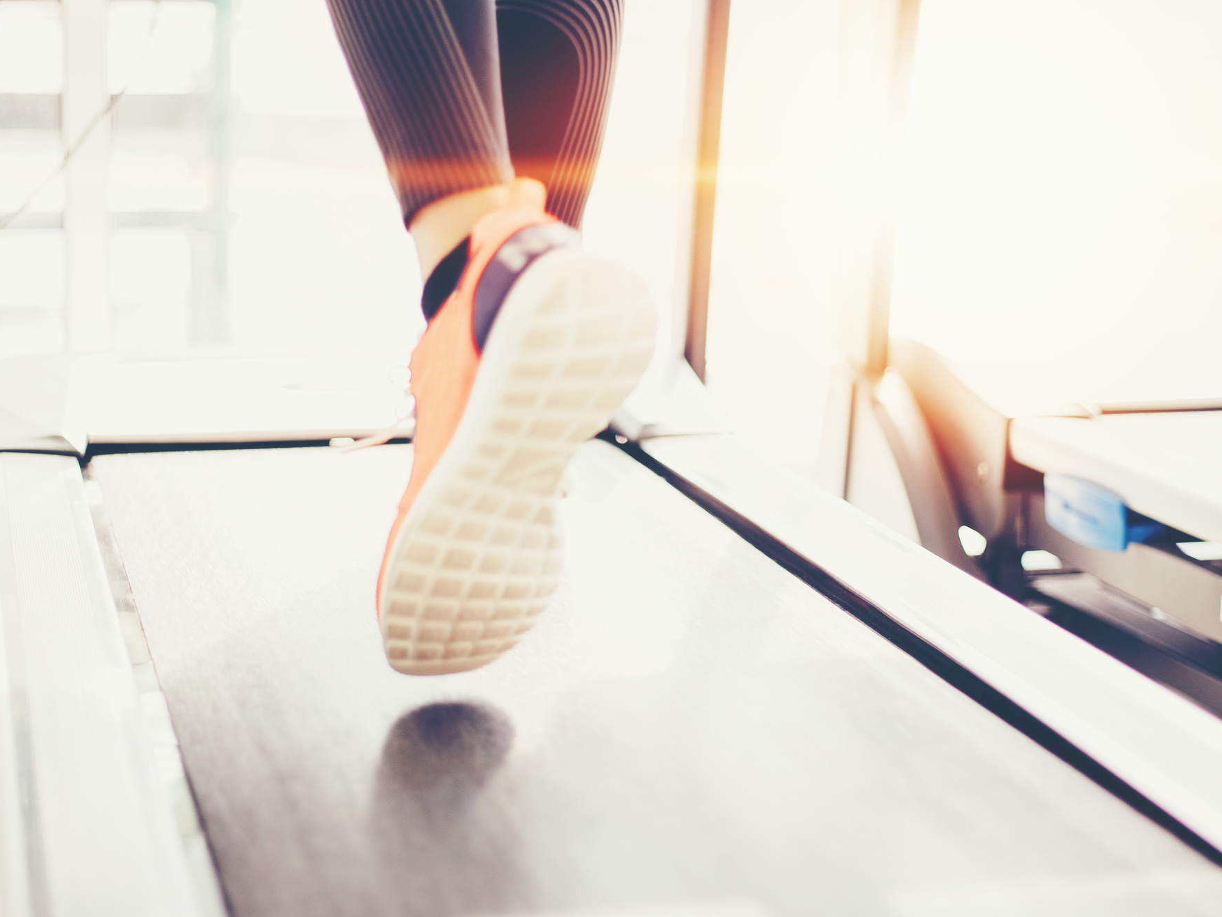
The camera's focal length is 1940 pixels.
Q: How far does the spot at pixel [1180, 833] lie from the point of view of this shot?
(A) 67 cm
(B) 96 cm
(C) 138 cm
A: B
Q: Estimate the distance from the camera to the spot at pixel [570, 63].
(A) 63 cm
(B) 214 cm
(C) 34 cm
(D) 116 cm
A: D
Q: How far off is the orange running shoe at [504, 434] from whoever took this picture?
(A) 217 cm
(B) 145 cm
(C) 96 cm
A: C
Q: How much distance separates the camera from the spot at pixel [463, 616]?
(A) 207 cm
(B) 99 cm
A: B
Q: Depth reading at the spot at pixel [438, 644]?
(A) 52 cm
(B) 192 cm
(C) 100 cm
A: C
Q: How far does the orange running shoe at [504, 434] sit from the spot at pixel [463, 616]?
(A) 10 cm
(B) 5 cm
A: A
